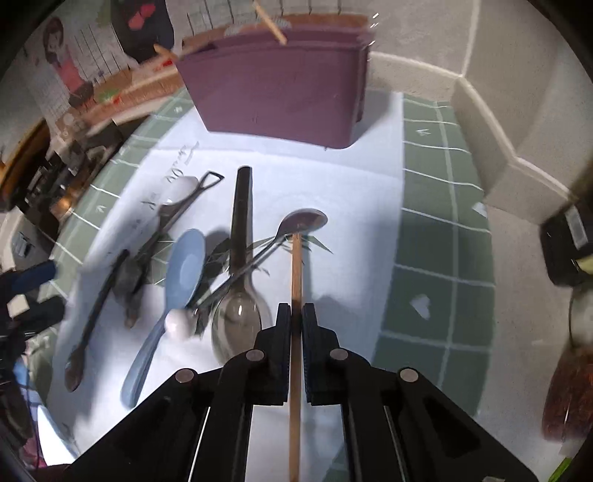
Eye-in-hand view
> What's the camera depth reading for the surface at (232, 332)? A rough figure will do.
136mm
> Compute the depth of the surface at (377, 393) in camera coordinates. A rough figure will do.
57mm
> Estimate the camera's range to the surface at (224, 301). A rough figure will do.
146mm
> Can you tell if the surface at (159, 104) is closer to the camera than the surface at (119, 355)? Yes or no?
no
